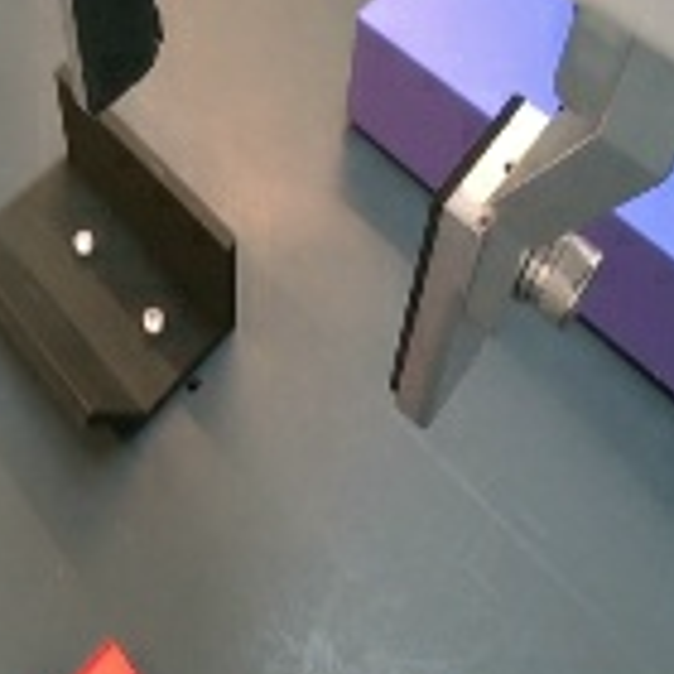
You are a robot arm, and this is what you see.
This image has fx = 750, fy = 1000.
Seen from the camera, the fixture at 98,286 lies at a depth of 348 mm.
The estimated depth of the surface at 262,156 from the camera is 407 mm.
Comparing how far the surface at 117,618 and the surface at 556,358 are from the camera, the nearer is the surface at 117,618.
The camera is separated from the surface at 531,618 by 313 mm.
The camera sees the surface at 469,609 at a depth of 311 mm.
